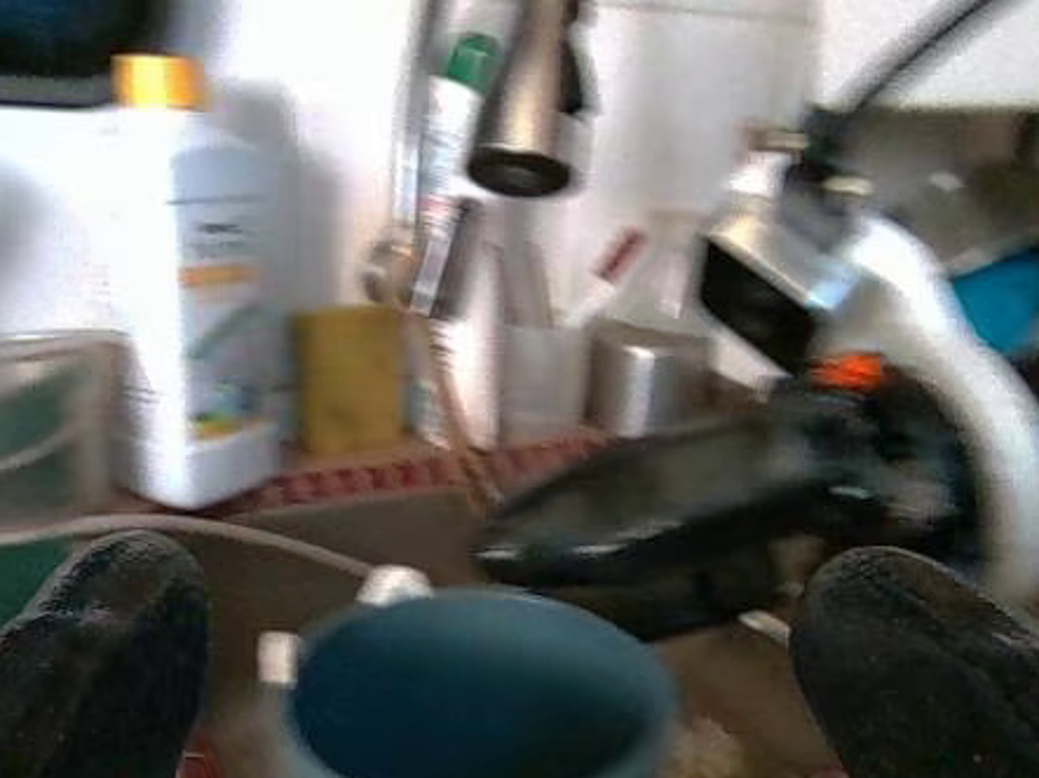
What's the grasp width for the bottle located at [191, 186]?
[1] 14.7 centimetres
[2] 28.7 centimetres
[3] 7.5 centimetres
[3]
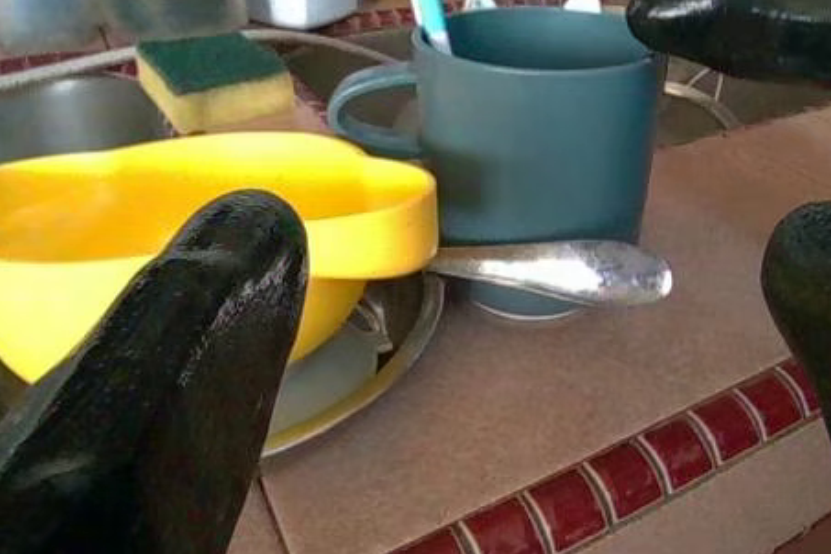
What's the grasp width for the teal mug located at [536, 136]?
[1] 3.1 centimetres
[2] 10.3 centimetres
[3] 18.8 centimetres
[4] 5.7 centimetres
[2]
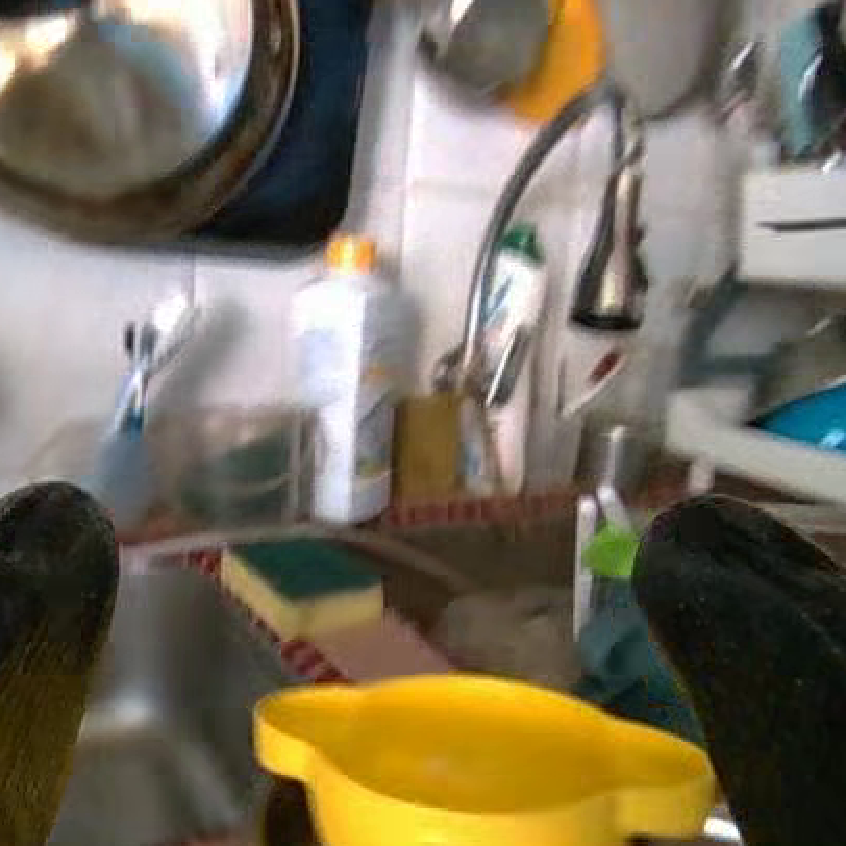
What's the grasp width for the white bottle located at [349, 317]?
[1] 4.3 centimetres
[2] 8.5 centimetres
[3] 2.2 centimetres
[2]
